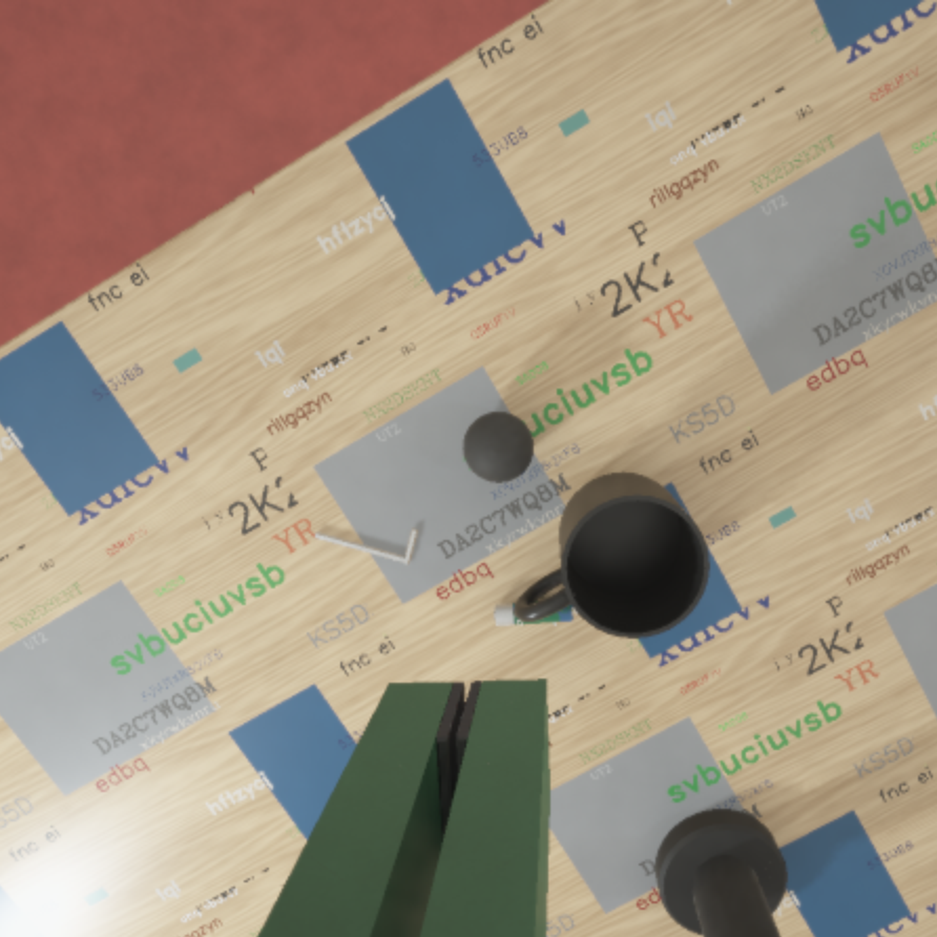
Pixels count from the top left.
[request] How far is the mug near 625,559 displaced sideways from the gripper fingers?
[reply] Right 56 millimeters.
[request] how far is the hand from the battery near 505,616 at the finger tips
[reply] 355 millimeters.
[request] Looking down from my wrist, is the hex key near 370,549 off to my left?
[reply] Yep.
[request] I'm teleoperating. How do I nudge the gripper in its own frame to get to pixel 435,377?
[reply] Left 62 millimeters, up 49 millimeters and forward 353 millimeters.
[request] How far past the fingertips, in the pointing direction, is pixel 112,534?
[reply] 348 millimeters.
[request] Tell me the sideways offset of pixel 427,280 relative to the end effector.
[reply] Left 65 millimeters.
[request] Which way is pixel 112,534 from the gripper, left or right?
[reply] Left.
